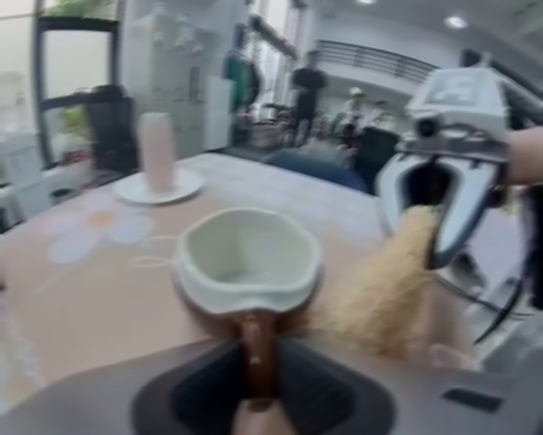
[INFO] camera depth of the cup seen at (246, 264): 0.15 metres
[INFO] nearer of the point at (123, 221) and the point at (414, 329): The point at (414, 329)
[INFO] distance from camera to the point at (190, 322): 0.14 metres
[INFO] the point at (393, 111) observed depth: 4.05 metres
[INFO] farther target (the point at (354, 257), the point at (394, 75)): The point at (394, 75)
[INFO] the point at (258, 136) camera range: 3.13 metres
